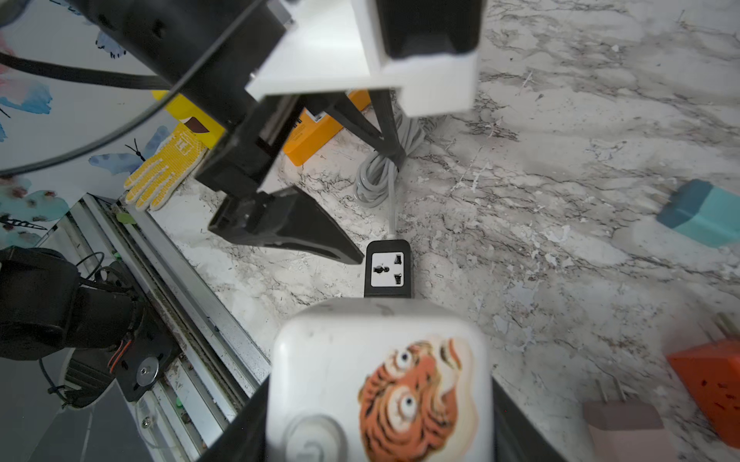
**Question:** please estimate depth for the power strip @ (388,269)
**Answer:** 27.0 cm.

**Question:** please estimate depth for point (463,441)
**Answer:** 5.4 cm.

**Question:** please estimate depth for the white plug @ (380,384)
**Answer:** 5.7 cm.

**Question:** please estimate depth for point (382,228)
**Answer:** 32.4 cm.

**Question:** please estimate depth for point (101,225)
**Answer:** 44.7 cm.

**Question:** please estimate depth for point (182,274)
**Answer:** 38.7 cm.

